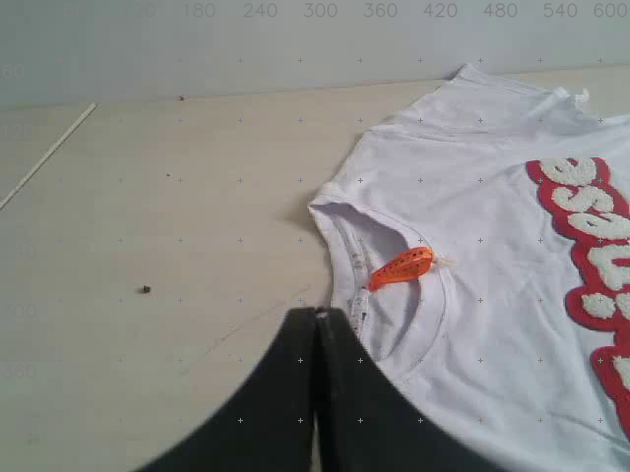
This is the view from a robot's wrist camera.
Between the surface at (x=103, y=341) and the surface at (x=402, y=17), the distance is 50 centimetres.
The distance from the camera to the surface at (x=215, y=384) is 30 centimetres.
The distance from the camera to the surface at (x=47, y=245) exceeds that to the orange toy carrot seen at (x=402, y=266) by 9 centimetres.
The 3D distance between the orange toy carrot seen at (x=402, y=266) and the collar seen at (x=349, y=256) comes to 5 centimetres.
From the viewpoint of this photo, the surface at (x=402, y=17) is 61 centimetres away.
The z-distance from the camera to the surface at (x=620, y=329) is 31 centimetres.
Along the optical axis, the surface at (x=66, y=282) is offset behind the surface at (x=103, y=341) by 5 centimetres.
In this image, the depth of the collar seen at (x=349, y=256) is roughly 38 centimetres.
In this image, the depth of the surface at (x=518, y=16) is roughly 61 centimetres.
